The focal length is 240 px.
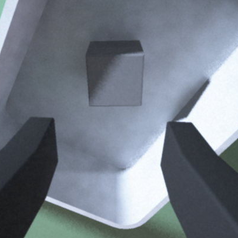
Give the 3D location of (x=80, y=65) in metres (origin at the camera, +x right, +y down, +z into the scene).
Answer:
(-0.034, -0.047, 0.203)

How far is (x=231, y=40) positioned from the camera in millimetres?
194

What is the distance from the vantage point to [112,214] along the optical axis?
21.3 centimetres

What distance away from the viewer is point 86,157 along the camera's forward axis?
250mm

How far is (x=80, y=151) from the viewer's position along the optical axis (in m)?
0.252

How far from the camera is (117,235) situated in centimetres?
33.9

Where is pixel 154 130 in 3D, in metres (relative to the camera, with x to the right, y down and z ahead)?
(0.036, 0.012, 0.240)

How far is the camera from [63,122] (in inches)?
9.18

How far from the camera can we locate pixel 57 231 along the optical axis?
0.335 metres

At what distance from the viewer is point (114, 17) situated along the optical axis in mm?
183
